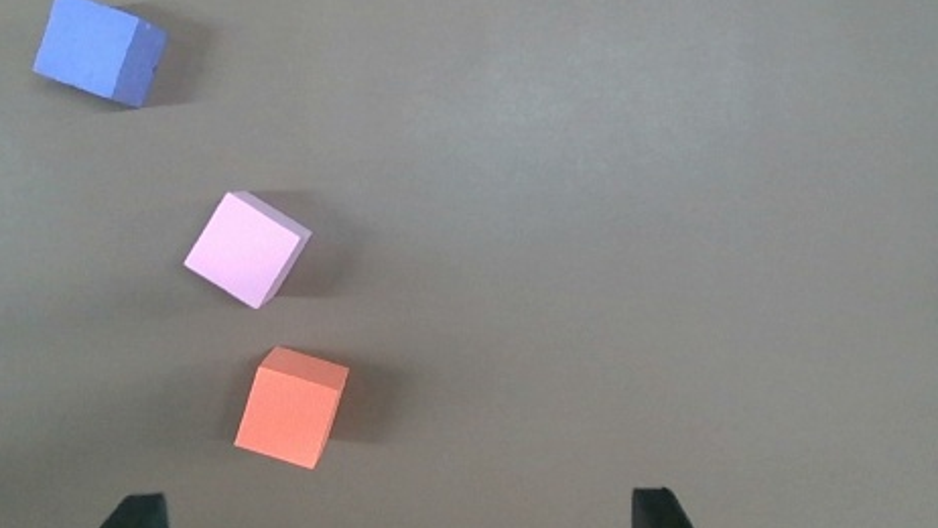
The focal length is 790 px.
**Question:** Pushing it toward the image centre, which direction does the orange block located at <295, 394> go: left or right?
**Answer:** Right.

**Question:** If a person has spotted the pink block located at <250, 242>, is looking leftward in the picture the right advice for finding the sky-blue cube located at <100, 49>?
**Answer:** Yes.

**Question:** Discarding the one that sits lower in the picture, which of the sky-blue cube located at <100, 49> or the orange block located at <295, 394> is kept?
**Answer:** The sky-blue cube.

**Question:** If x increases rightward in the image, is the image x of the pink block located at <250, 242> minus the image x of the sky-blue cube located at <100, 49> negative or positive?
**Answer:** Positive.

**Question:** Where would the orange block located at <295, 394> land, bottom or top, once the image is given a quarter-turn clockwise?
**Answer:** Top.

